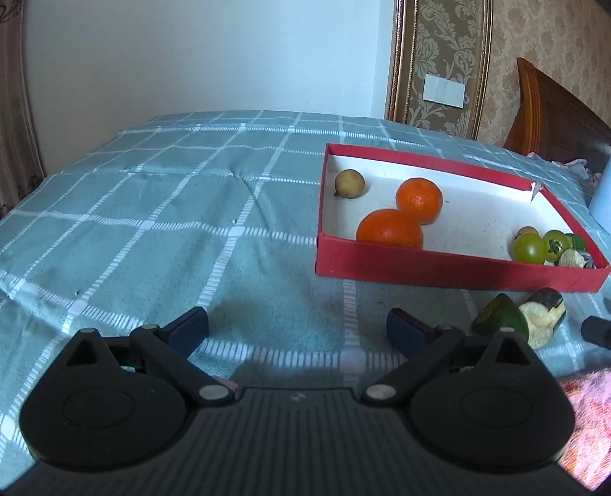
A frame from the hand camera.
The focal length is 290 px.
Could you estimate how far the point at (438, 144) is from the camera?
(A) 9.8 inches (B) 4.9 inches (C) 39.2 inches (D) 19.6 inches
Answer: D
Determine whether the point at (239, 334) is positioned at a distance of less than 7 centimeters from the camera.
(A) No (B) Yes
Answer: A
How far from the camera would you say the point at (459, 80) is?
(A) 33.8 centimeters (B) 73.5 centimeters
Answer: B
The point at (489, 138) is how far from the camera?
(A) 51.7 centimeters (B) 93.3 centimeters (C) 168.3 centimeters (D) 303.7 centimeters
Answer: B
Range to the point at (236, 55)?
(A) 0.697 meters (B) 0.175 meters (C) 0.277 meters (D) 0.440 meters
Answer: A
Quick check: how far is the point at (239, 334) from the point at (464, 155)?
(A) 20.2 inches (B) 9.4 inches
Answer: A
